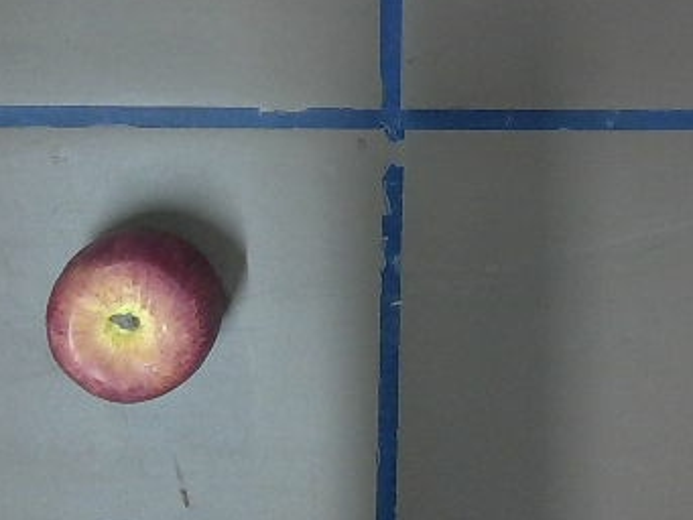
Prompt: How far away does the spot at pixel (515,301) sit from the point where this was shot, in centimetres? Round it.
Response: 47

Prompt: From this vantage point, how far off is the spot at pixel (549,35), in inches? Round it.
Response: 17

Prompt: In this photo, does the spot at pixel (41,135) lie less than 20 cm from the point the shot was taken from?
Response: No

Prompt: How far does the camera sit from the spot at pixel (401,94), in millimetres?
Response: 442

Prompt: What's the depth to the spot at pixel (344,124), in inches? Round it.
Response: 18

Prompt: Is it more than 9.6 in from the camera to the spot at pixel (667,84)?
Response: Yes

